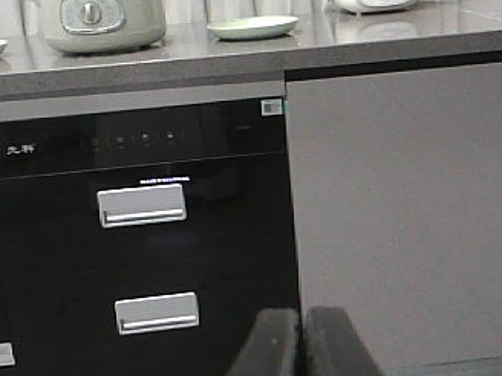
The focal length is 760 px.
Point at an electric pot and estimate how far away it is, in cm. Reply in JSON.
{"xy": [107, 16], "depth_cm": 147.1}
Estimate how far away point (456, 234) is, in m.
1.59
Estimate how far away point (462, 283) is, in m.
1.63
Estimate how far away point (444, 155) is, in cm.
152.8
